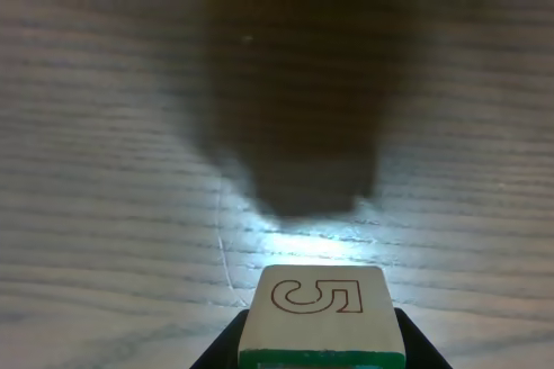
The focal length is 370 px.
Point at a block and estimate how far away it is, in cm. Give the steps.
Pixel: (321, 354)
Edges: (242, 335), (401, 335)
Size in the image = 401 - 242 = 159 px
Real size ≈ 3.2 cm
Depth = focal length · real size / size in the image = 370 · 3.2 / 159 = 7.4 cm
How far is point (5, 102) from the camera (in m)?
0.099
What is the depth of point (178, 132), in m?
0.104
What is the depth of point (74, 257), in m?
0.124
